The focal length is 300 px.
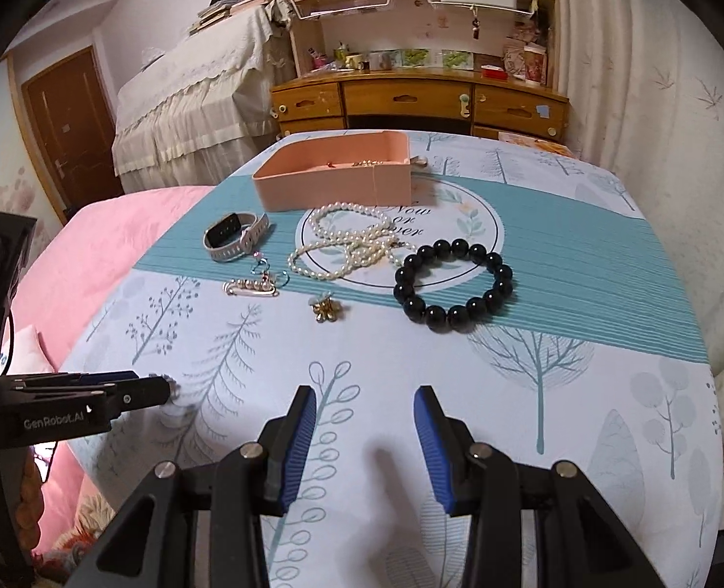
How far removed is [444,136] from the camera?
1.510 ft

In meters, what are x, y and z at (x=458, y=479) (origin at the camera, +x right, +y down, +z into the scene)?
(0.026, 0.049, 0.065)

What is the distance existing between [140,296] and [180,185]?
5.110 feet

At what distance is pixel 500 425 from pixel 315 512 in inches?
4.37

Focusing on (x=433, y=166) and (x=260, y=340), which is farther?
(x=433, y=166)

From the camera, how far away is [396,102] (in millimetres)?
943

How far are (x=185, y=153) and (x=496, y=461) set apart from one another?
176.3cm

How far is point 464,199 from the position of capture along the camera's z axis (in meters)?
0.304

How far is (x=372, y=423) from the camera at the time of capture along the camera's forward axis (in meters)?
0.155

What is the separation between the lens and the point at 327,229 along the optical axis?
287mm

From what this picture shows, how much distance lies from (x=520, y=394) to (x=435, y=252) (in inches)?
5.01

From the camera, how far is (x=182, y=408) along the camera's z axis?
170mm

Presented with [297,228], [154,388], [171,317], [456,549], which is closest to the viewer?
[456,549]

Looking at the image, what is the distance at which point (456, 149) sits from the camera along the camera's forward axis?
1.349 ft

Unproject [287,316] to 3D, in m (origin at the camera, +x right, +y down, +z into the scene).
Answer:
(-0.055, 0.016, 0.216)

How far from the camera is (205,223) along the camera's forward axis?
0.345 metres

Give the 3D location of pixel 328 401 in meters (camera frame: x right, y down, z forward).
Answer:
(-0.020, 0.063, 0.167)

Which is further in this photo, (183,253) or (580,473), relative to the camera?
(183,253)

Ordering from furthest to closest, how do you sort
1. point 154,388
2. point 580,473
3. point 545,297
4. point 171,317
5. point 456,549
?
point 171,317, point 545,297, point 154,388, point 456,549, point 580,473

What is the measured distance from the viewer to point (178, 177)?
1.401 metres

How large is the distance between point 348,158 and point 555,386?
1.223 ft

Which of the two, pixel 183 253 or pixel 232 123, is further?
pixel 232 123

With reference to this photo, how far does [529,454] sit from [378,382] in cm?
9.9
